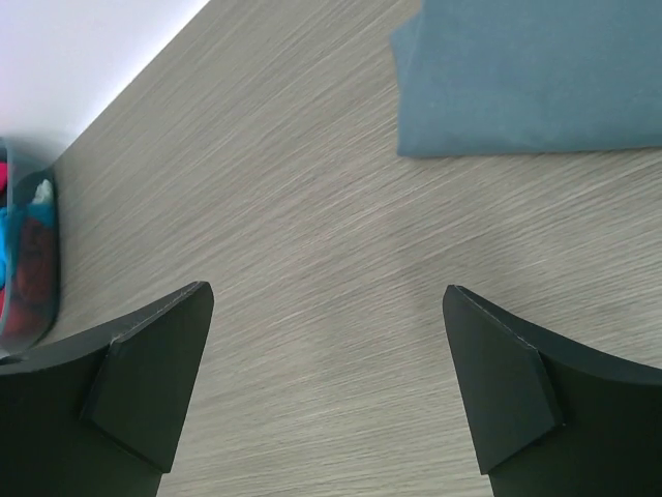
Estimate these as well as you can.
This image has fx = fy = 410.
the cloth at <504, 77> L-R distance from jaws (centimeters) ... 11.0 to the right
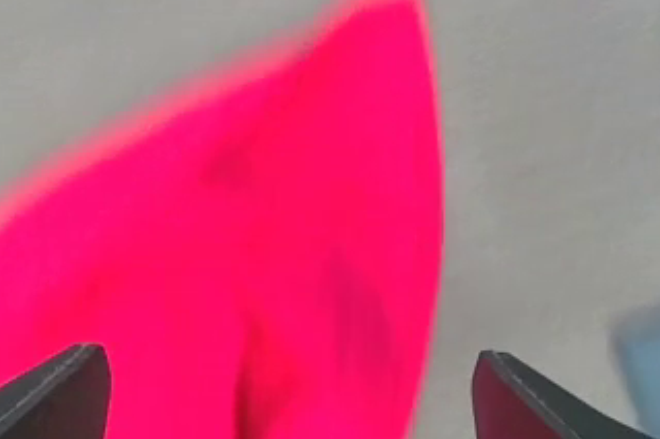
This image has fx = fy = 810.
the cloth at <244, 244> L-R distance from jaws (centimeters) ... 1.9 to the left
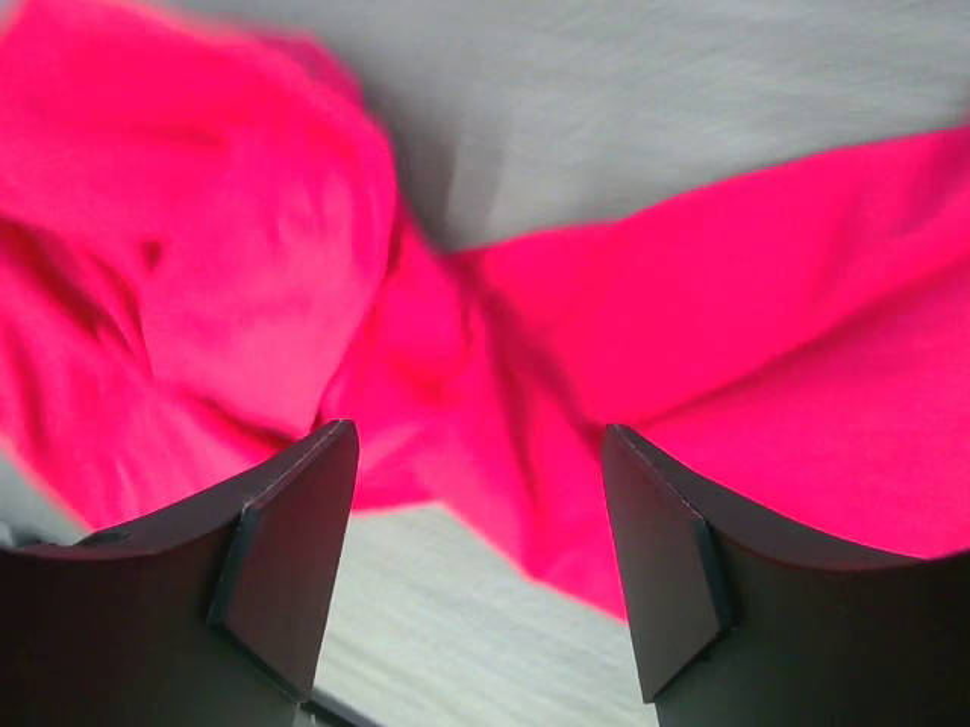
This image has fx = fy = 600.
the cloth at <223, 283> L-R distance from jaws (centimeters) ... 12.7 to the left
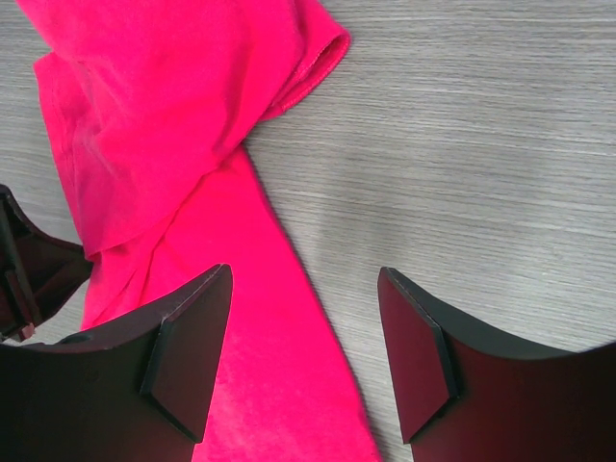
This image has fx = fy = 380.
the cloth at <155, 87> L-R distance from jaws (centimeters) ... 9.3 to the left
